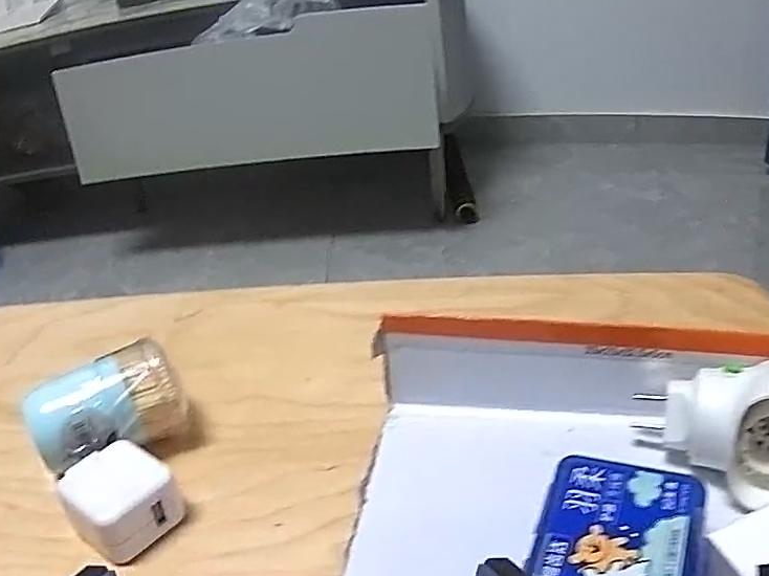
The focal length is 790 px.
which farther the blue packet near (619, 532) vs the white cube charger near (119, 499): the white cube charger
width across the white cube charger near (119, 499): 47 mm
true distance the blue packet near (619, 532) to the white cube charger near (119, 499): 191 mm
